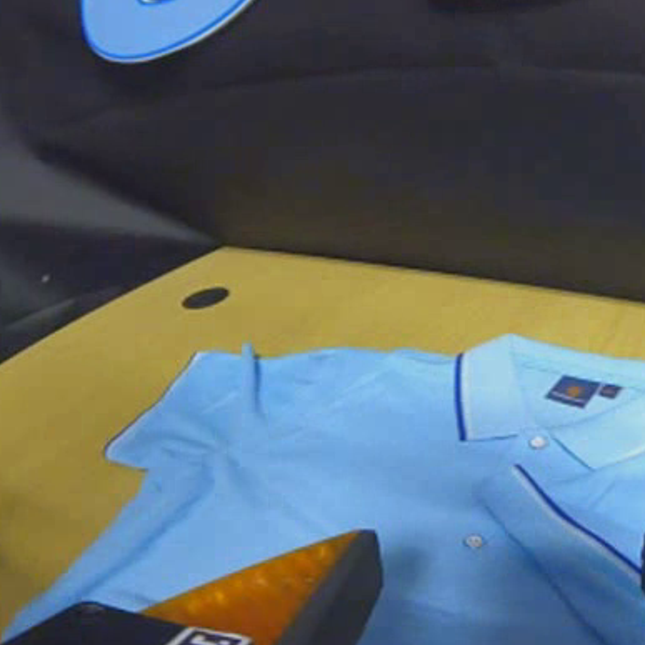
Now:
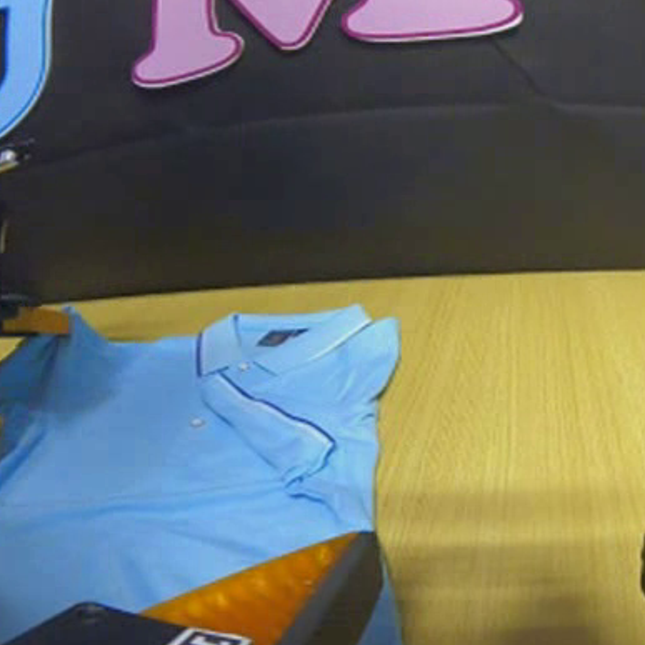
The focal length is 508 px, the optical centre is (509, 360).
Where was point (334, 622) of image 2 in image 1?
on the gripper
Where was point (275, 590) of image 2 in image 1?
on the gripper
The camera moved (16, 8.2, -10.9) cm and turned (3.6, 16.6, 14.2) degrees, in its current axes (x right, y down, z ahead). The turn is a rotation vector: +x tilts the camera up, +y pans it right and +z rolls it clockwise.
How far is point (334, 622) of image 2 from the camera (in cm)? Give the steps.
In image 1: it moves with the camera, so can't triangulate
Estimated depth ≈ 9.8 cm
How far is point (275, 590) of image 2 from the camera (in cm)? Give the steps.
In image 1: it moves with the camera, so can't triangulate
Estimated depth ≈ 10.2 cm
